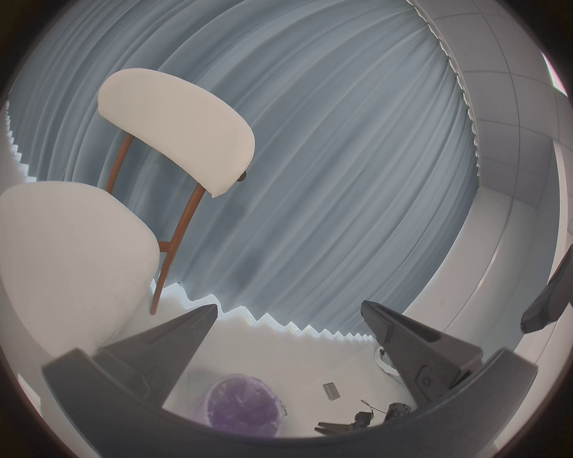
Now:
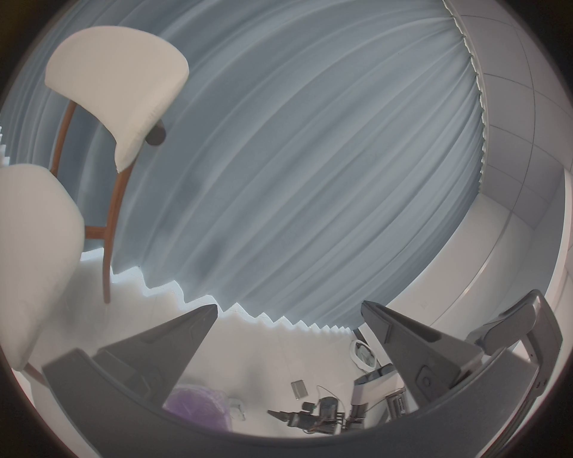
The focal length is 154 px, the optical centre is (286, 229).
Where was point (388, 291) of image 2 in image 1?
[405, 294]
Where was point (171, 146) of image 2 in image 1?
hidden
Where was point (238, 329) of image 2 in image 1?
[269, 337]
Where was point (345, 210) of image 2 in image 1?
[355, 220]
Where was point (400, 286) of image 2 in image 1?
[416, 288]
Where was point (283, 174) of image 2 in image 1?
[304, 197]
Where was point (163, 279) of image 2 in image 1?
[203, 292]
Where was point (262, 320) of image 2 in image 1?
[290, 330]
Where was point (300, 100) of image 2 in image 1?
[312, 139]
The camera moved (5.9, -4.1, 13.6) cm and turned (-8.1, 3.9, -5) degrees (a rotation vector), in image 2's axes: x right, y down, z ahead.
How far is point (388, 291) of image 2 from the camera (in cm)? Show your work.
Same point in image 1: (405, 294)
Lens distortion: too large to triangulate
Depth by eye ≈ 131.9 cm
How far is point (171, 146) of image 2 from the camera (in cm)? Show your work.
Same point in image 1: hidden, so can't triangulate
Depth by eye ≈ 32.4 cm
